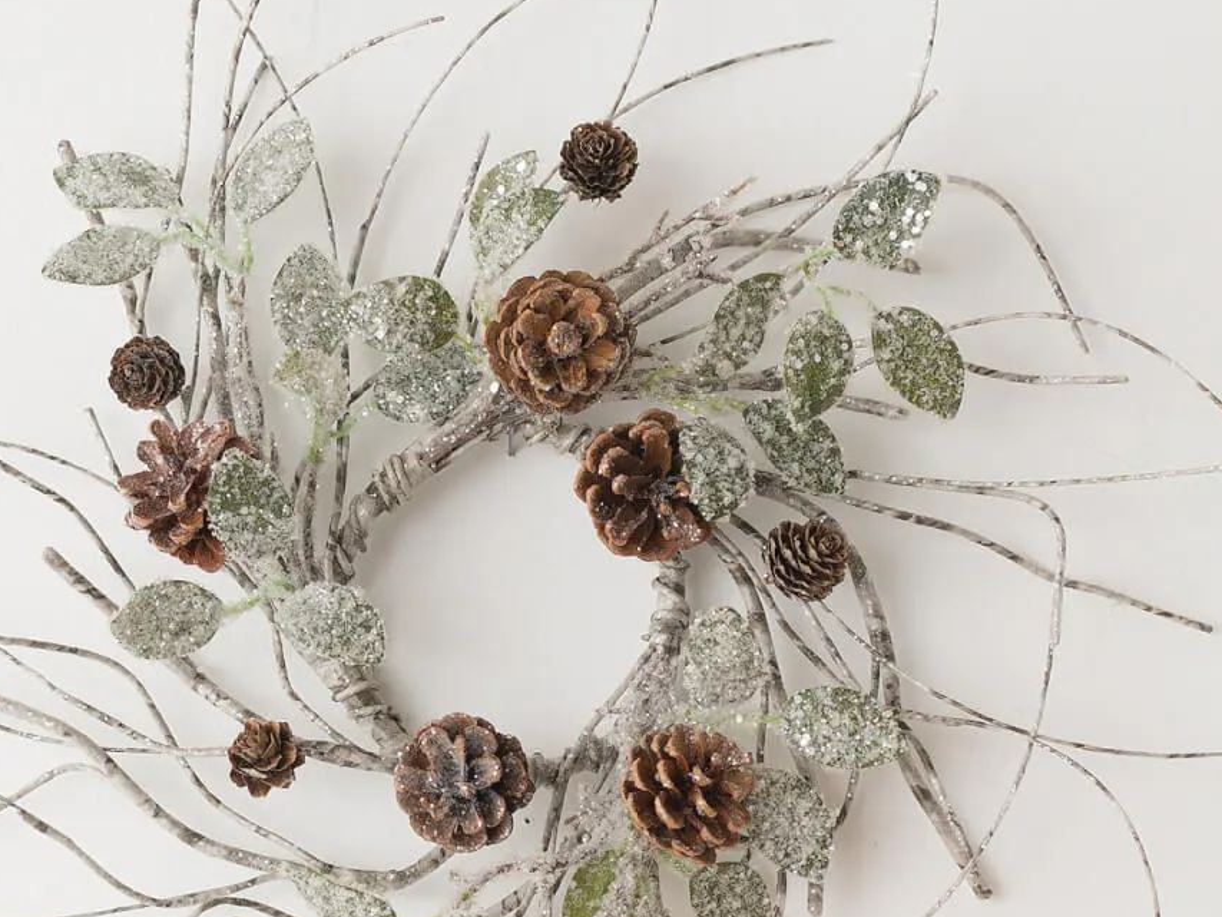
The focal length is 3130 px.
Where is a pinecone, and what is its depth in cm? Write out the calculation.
Pixel: (181, 489)
Opposite edges: (176, 559), (185, 424)
Apparent size = sqrt((185 - 176)^2 + (559 - 424)^2) = 135 px
True size: about 4.8 cm
Depth = focal length * true size / apparent size = 3130 * 4.8 / 135 = 111.3 cm
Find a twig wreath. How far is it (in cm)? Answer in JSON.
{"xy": [658, 489], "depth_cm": 107.9}
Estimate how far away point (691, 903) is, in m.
1.09
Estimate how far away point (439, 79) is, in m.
1.15
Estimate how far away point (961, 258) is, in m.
1.13
